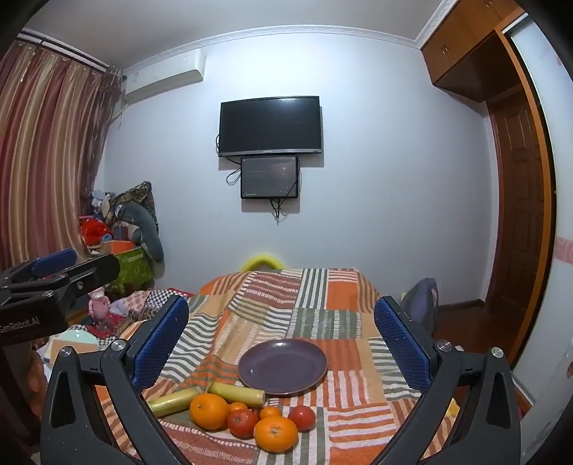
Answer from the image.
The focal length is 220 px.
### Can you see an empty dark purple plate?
Yes

